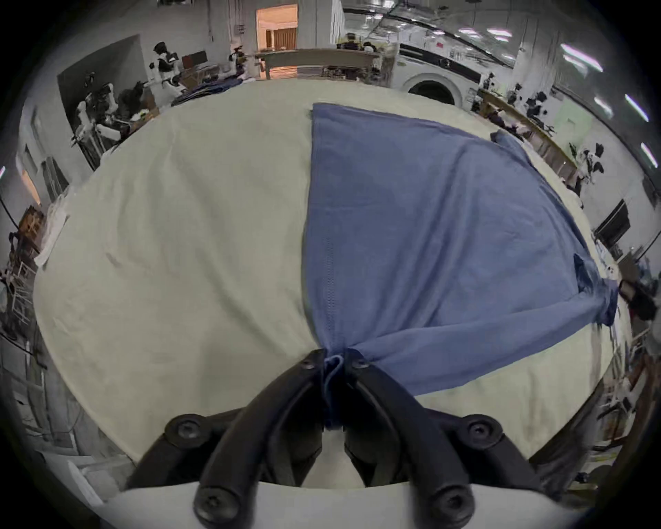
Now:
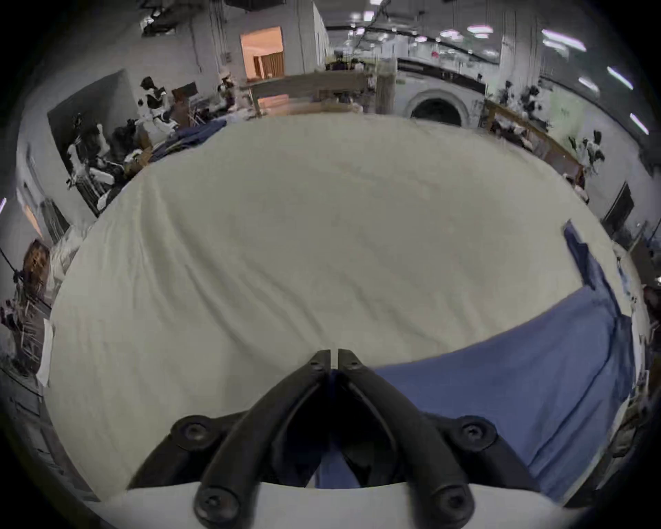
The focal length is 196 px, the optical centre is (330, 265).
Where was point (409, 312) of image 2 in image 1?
[365, 147]
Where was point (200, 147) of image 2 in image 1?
[222, 95]
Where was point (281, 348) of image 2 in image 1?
[285, 150]
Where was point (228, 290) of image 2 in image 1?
[255, 136]
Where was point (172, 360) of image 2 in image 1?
[205, 165]
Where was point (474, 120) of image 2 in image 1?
[467, 105]
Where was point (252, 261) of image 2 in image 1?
[272, 127]
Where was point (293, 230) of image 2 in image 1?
[299, 119]
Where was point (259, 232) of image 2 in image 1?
[277, 119]
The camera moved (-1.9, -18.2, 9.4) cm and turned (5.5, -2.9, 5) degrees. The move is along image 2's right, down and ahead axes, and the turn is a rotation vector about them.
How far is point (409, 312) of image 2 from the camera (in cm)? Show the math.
Match in image 1: (365, 147)
Lens distortion: too large to triangulate
Depth by eye ≈ 15.4 cm
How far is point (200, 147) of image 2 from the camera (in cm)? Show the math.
Match in image 1: (222, 95)
Lens distortion: too large to triangulate
Depth by eye ≈ 44.0 cm
